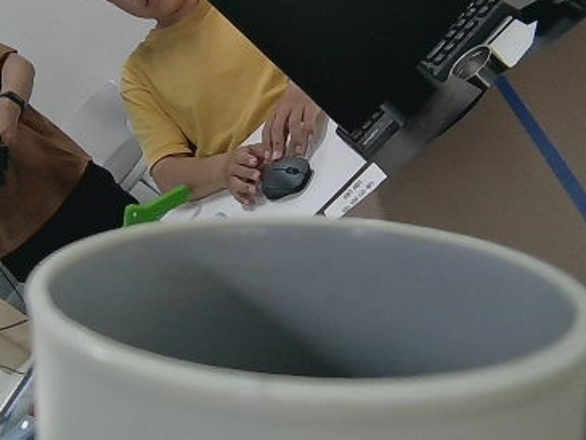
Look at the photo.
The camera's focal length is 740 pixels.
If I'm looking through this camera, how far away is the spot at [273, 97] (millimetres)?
~1464 mm
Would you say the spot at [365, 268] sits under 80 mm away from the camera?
no
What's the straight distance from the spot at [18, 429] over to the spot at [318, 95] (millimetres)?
~910 mm
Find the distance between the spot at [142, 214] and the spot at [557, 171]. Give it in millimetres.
~929 mm
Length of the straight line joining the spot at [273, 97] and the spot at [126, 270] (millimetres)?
~1350 mm
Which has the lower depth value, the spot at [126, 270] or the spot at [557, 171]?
the spot at [126, 270]
